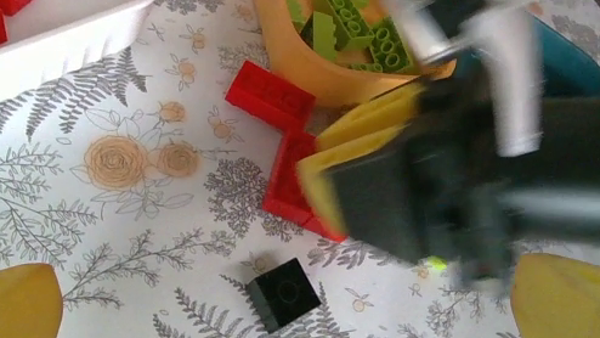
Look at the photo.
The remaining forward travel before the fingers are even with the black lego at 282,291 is 5.4in.
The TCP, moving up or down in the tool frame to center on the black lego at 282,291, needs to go 5.9in down.
